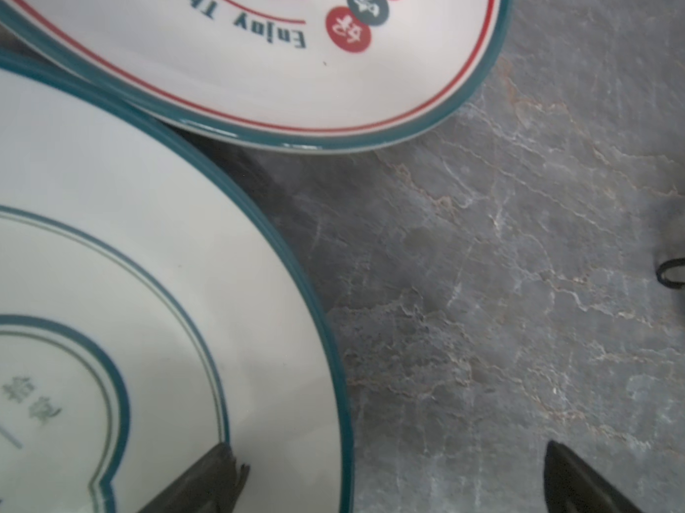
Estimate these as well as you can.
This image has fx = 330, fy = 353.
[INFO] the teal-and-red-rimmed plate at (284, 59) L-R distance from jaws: 1.5 inches left
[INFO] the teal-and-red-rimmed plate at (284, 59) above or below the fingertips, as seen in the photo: above
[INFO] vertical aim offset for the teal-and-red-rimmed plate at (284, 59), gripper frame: 3.8 inches up
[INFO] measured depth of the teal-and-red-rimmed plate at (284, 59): 4.7 inches
